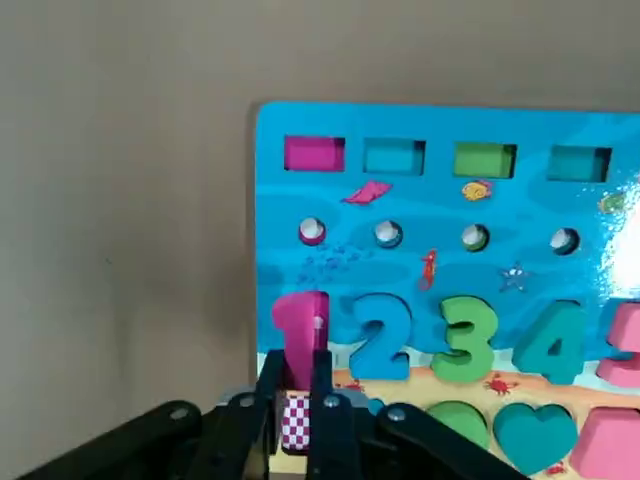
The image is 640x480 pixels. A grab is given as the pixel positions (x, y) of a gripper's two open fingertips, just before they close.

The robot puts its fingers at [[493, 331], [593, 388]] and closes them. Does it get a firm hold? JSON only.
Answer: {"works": false, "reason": "blocked"}

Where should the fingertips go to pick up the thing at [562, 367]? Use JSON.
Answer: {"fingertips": [[500, 410], [613, 264]]}

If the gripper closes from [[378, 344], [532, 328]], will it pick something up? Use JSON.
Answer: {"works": false, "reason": "blocked"}

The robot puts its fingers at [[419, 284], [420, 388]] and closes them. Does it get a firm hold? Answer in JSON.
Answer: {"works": false, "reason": "slips"}

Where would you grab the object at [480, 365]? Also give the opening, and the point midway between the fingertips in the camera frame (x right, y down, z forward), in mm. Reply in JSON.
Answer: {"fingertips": [[461, 257], [462, 408]], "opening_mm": 74, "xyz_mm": [64, 41, 175]}

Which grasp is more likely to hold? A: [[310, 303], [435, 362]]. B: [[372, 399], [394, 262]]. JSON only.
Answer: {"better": "B", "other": "blocked"}

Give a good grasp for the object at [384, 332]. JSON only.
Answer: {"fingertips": [[360, 397], [398, 266]]}

